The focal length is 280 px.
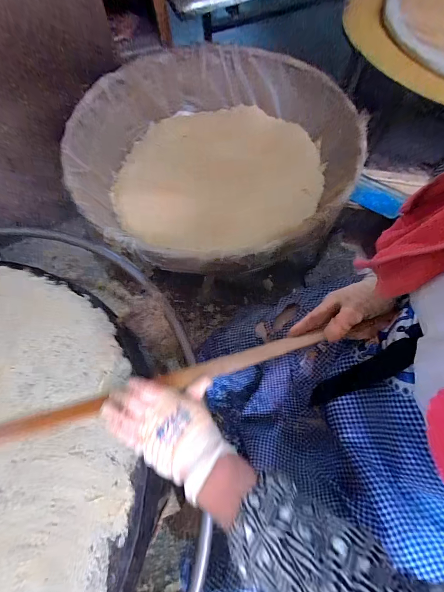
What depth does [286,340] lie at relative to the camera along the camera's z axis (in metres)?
0.40

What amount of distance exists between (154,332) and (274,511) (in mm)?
787

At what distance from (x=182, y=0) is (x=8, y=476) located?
1169 mm

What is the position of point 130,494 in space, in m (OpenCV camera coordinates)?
(-0.113, 0.245, 0.341)

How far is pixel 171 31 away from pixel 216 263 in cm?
85.5

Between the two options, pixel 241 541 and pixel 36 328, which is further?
pixel 36 328

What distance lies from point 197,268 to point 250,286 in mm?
440

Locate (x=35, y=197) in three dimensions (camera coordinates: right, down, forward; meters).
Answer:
(-0.681, -0.360, 1.012)

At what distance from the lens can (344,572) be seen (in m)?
0.21

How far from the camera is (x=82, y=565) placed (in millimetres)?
316

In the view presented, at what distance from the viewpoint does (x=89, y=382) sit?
1.298 ft

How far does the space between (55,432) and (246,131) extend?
1.08 metres

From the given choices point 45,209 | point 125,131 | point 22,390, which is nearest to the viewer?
point 22,390

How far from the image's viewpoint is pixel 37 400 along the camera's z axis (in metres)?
0.39

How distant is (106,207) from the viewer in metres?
0.77

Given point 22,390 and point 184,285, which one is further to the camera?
point 184,285

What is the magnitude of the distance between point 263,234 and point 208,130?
494 mm

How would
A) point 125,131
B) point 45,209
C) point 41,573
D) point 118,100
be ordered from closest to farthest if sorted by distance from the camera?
point 41,573 → point 118,100 → point 125,131 → point 45,209

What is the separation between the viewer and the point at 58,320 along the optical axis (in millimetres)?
436

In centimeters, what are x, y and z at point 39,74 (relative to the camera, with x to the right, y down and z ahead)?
(-49.7, -60.3, 75.4)

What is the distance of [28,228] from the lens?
1059mm

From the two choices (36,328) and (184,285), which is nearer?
(36,328)

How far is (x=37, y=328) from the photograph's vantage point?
436mm
